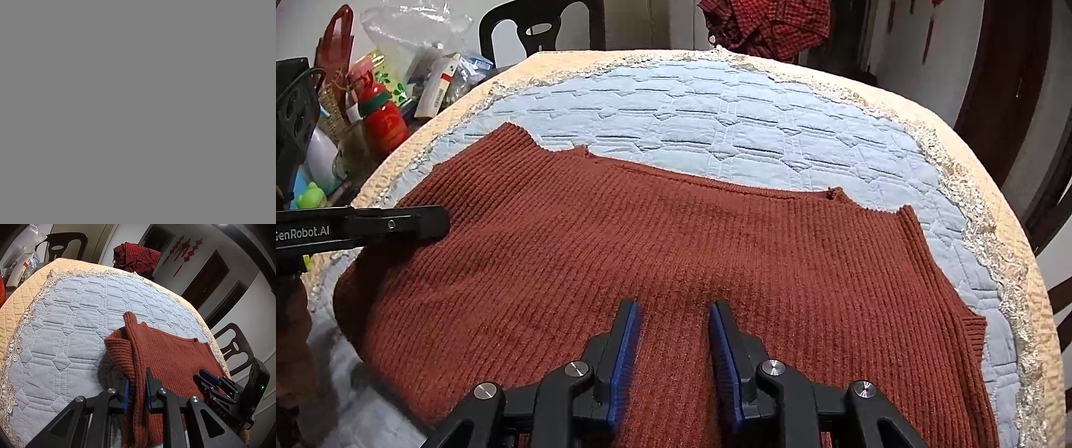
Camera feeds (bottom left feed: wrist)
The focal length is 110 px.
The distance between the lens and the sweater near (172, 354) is 19.8cm.
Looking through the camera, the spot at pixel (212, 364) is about 24.7cm away.
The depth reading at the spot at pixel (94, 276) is 28.9cm.
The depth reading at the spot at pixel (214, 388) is 14.3cm.
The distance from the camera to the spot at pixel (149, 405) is 6.9cm.
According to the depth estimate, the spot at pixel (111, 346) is 11.1cm from the camera.
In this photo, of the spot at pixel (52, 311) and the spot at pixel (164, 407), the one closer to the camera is the spot at pixel (164, 407).
